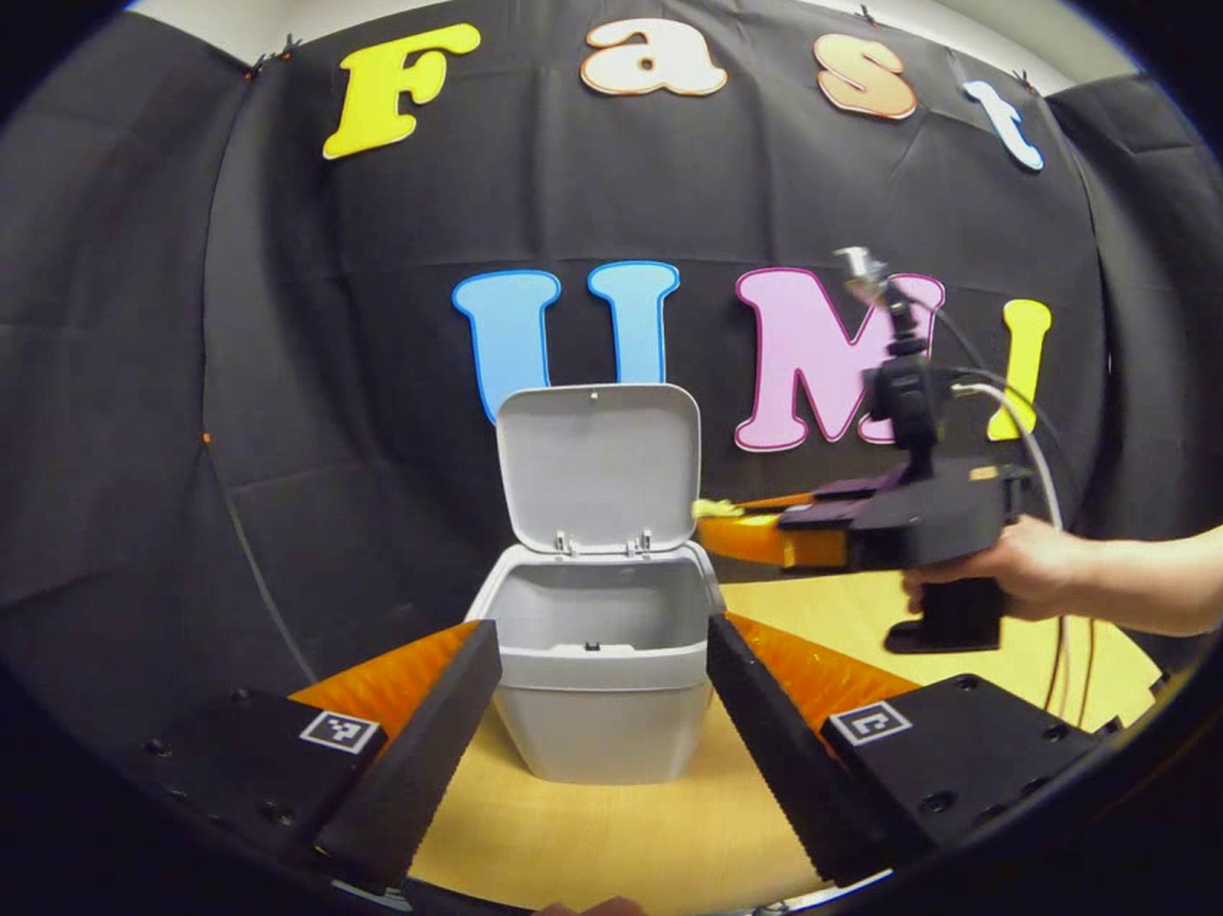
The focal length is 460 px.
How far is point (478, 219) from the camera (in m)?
0.628
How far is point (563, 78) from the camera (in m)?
0.552
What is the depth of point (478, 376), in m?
0.701
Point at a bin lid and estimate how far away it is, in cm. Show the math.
Location: (595, 439)
Edge pixels: (501, 471), (699, 465)
Size in pixels = sqrt((699 - 501)^2 + (471 - 465)^2) = 198 px
Physical size: about 20.1 cm
Distance from the camera = focal length * physical size / size in pixels = 460 * 20.1 / 198 = 46.7 cm
